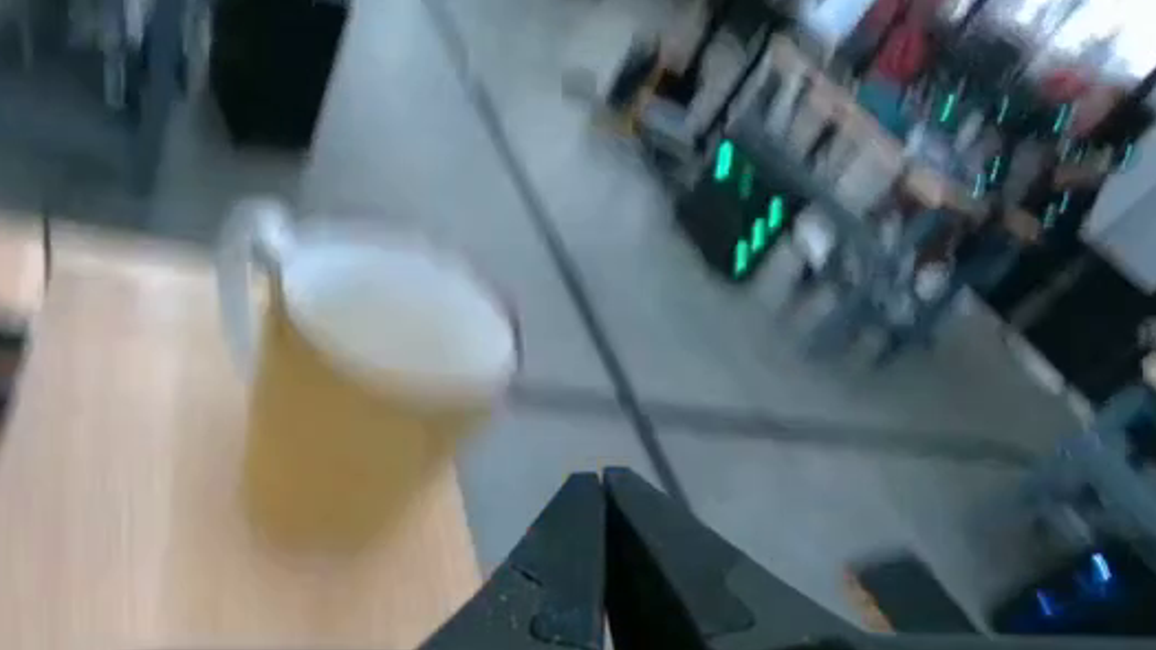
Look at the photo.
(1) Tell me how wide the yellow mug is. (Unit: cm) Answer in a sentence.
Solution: From the image, the width of the yellow mug is estimated at 10.7 centimeters.
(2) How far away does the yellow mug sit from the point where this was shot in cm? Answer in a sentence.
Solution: The depth of the yellow mug is 23.9 centimeters.
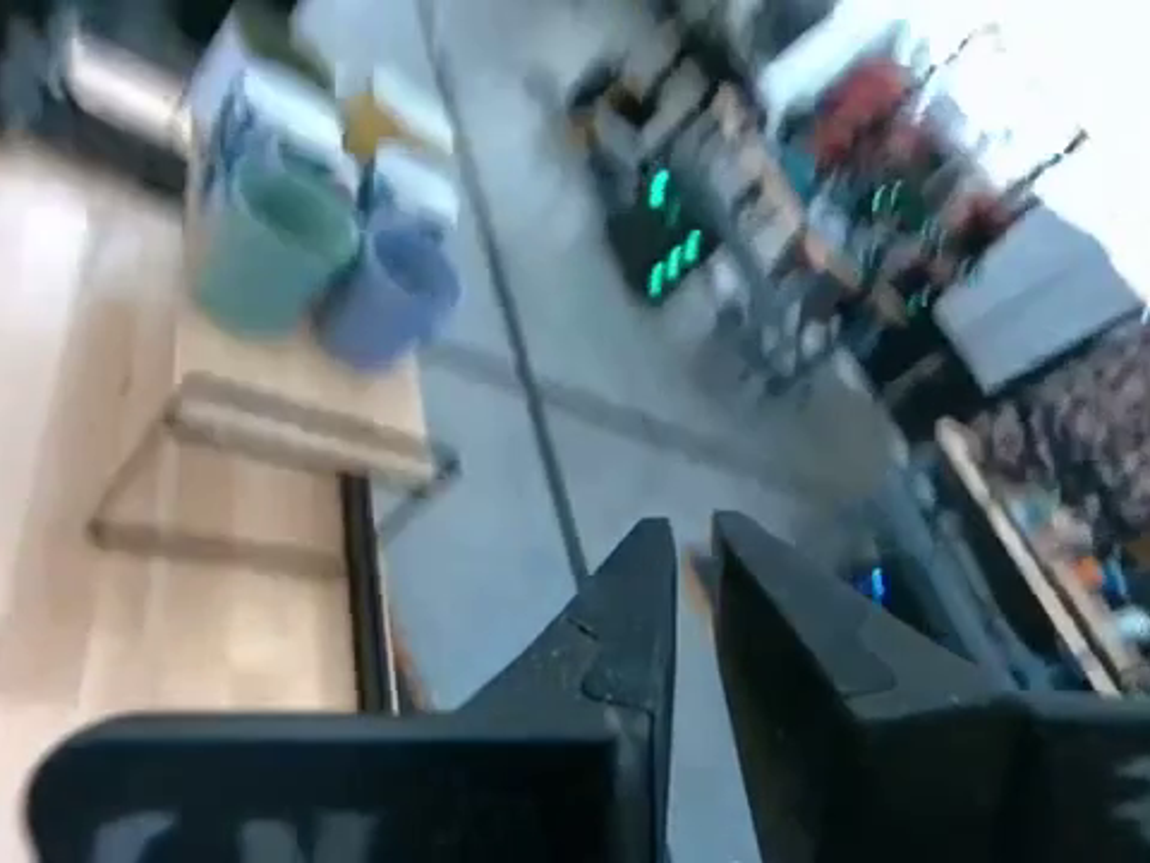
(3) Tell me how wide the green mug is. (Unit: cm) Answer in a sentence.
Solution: From the image, the width of the green mug is estimated at 9.2 centimeters.
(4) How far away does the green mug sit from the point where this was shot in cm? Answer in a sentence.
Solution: The depth of the green mug is 51.1 centimeters.
